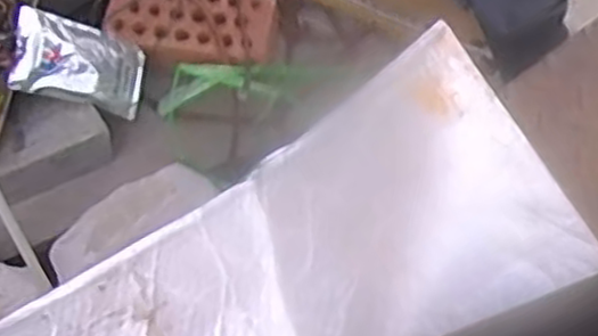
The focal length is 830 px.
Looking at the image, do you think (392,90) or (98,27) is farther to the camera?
(98,27)

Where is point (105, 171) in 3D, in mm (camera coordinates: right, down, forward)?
(-271, 5, 1163)

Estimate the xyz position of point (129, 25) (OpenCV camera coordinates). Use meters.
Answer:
(-0.235, -0.197, 1.154)

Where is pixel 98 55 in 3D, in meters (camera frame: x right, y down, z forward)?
(-0.264, -0.149, 1.098)

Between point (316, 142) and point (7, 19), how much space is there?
23.36 inches

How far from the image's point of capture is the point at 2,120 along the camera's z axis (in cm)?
104.7

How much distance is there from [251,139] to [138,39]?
0.704ft

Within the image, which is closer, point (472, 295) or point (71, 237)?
point (472, 295)

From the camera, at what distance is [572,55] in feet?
2.317

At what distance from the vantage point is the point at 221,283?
66.5cm

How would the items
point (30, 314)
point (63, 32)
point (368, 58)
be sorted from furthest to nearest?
point (368, 58) > point (63, 32) > point (30, 314)

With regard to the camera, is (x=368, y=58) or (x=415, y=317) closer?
(x=415, y=317)

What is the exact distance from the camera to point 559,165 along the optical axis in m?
0.681

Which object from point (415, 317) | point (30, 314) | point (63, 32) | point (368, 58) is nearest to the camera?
point (415, 317)

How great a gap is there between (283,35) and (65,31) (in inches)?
12.52

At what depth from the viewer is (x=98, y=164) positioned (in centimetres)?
115.6

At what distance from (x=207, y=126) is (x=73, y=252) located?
26.3 cm

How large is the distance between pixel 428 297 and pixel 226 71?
0.598m

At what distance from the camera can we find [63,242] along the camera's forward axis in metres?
1.143

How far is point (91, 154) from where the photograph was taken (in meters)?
1.149

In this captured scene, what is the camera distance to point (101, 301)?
66.3cm

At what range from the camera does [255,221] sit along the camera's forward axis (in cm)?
68.4

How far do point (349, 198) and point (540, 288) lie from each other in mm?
158
